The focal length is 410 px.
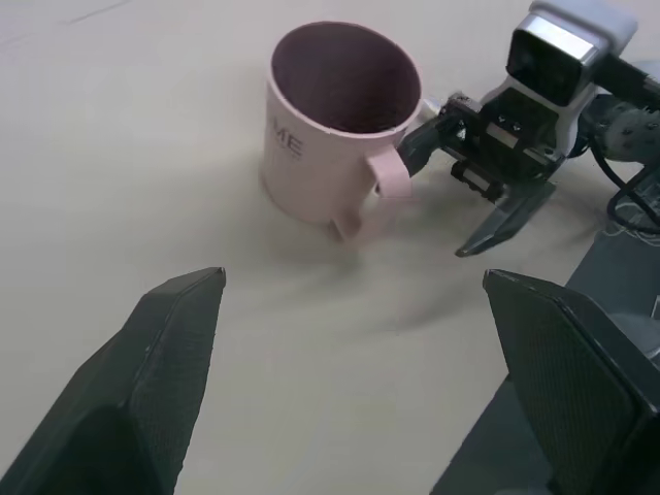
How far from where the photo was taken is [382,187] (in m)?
0.21

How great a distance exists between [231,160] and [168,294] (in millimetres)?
225

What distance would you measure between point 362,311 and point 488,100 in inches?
5.84

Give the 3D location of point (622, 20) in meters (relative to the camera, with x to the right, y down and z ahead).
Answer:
(0.129, -0.101, 0.177)

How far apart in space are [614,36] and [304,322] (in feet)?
0.69

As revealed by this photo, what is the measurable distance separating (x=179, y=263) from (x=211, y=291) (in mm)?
175

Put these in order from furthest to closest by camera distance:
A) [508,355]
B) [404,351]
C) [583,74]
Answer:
[404,351] > [583,74] > [508,355]

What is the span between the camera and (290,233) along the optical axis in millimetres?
273

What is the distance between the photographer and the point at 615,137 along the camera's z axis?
10.77 inches

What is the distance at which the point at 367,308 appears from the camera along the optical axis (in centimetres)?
26.4

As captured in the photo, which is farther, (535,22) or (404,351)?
(404,351)

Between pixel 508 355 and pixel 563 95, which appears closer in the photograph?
pixel 508 355

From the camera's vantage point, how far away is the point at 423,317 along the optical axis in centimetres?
26.9

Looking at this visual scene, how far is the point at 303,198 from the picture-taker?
255 millimetres

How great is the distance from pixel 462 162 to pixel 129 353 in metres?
0.25

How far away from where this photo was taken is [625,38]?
0.18 m

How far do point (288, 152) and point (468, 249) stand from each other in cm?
11.6

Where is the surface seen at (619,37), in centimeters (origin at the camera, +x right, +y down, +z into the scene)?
(12.6, -9.3, 17.6)

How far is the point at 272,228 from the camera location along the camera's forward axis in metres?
0.27

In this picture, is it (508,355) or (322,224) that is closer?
(508,355)

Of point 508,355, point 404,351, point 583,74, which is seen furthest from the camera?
point 404,351

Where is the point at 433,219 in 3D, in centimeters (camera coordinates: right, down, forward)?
(7.5, -2.2, 29.5)

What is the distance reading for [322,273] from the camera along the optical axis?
26.7cm
